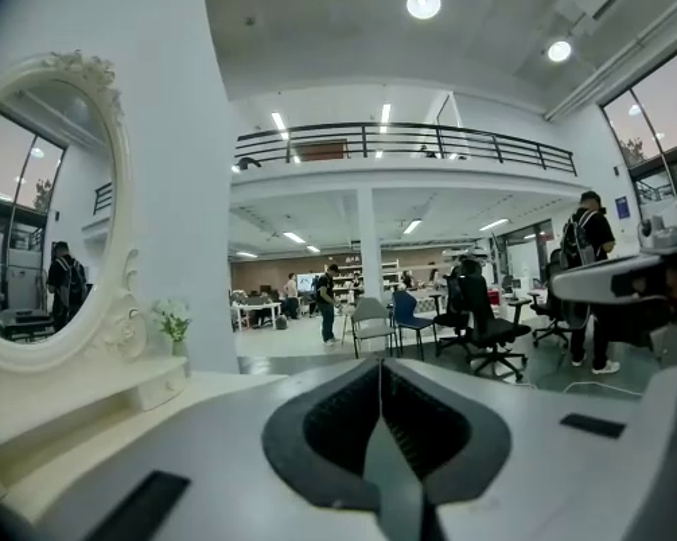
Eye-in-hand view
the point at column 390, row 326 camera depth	2.371 m
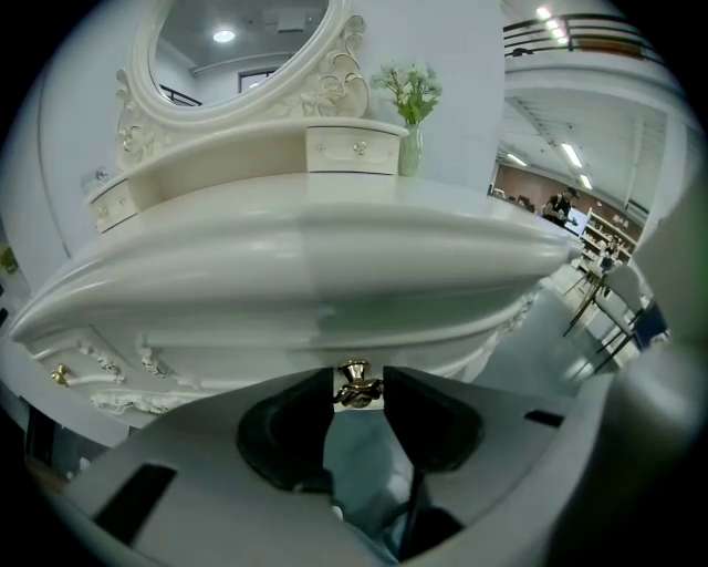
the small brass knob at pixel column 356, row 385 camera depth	0.091 m
